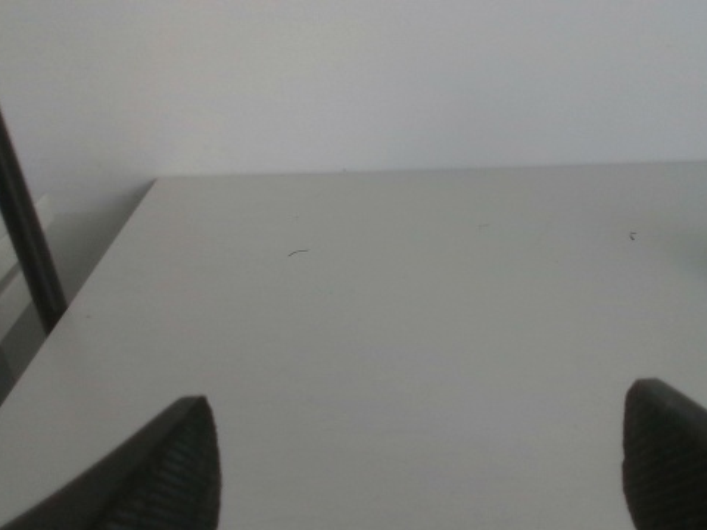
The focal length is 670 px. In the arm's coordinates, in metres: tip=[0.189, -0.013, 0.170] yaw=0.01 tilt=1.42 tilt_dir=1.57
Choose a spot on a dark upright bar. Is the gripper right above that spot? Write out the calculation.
Dark upright bar: pixel (0, 171)
Spot straight below the gripper: below the image
Gap right in the image ≈ -0.244 m
Gap up in the image ≈ 0.293 m
Image right, in the arm's axes = (cos(yaw), sin(yaw)) = (cos(0.01), sin(0.01)) = (1.000, 0.010)
Image up, in the arm's axes = (-sin(yaw), cos(yaw)) = (-0.010, 1.000)
Move = gap right * image right + gap up * image up = -0.244 * (1.000, 0.010) + 0.293 * (-0.010, 1.000) = (-0.247, 0.291) m
New position = tip + move = (0.189, -0.013) + (-0.247, 0.291) = (-0.058, 0.278) m
Length of the move = sqrt((-0.247)^2 + 0.291^2) = 0.382 m
Lined up (within 0.02 m)? 0.382 >= 0.02, so no
